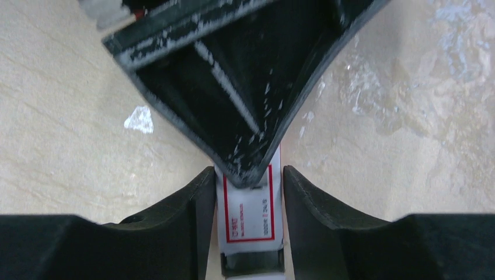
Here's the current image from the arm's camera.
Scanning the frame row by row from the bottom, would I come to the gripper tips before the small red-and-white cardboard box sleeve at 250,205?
no
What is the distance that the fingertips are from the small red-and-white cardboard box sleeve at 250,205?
2.1 centimetres
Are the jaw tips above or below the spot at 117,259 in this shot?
above
